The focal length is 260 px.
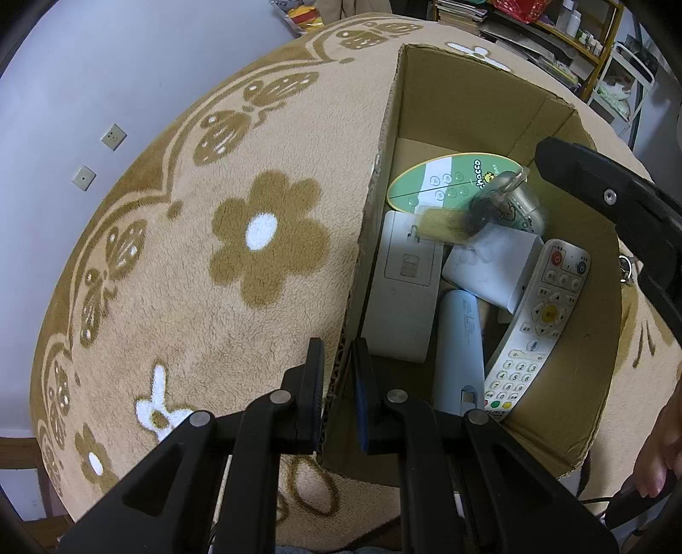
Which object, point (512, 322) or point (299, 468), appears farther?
point (299, 468)

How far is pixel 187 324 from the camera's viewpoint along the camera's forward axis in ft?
0.682

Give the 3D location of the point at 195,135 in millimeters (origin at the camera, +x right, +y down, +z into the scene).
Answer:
(-193, -195, 283)

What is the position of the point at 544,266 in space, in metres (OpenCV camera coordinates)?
(0.114, -0.006, 0.112)

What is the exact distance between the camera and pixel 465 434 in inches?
2.37

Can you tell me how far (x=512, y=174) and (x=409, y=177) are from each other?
84 mm

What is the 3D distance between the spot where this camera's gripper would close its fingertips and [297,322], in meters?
0.073

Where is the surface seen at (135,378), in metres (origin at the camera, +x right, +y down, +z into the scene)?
(-0.211, 0.105, 0.201)

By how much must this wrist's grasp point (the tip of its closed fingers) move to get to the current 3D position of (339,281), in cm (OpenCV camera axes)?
(0.2, -3.2, 7.0)

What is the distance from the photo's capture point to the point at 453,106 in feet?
0.531

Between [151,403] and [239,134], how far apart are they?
31.1 centimetres

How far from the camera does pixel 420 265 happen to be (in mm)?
182

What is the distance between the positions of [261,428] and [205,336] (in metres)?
0.170

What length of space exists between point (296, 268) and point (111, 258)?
26.5cm

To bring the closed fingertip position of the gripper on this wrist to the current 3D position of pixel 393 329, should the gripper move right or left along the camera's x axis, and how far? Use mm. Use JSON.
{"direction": "right", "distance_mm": 39}

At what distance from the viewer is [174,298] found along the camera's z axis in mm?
215

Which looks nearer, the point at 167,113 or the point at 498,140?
the point at 498,140

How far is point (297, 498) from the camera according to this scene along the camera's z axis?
0.164m

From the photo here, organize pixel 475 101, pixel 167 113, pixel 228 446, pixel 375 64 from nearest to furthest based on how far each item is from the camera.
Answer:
pixel 228 446
pixel 475 101
pixel 375 64
pixel 167 113

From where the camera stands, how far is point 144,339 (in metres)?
0.210

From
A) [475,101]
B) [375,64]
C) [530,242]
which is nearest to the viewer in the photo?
[530,242]

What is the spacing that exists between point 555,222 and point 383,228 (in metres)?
0.141

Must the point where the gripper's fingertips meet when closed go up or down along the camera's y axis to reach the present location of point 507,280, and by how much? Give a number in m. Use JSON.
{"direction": "up", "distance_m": 0.034}

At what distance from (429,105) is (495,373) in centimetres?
20.7

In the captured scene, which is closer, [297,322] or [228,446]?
[228,446]

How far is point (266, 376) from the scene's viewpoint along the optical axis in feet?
0.625

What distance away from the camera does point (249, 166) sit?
0.242 metres
